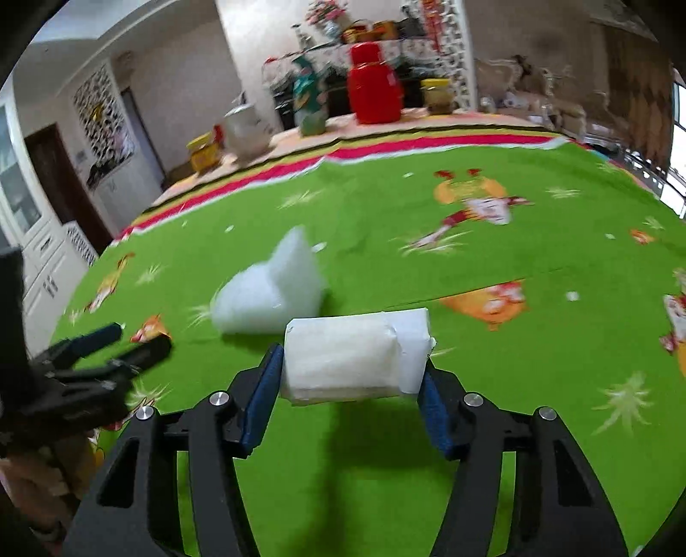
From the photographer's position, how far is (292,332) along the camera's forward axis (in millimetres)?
112

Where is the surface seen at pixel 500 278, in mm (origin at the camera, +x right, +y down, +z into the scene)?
(124, -4, 186)

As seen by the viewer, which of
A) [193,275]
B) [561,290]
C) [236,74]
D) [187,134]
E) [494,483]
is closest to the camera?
[494,483]

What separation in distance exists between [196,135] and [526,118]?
4.164 metres

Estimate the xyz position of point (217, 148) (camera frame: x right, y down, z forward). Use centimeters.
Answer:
(-37.1, -39.1, 62.9)

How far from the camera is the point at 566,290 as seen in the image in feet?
0.527

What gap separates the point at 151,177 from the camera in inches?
94.89

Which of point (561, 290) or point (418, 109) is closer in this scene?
point (561, 290)

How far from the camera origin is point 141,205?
2.372 meters

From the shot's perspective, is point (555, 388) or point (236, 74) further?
point (236, 74)

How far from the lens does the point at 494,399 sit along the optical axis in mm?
127

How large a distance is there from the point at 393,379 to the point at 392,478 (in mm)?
68

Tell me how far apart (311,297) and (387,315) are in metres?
0.088

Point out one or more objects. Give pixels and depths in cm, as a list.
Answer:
- green tablecloth (492, 385): 13.3 cm
- white paper-wrapped packet (355, 353): 10.0 cm

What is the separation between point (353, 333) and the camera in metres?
0.103

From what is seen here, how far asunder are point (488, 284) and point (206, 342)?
0.784 feet

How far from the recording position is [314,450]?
0.425ft

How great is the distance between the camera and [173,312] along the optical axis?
0.240m
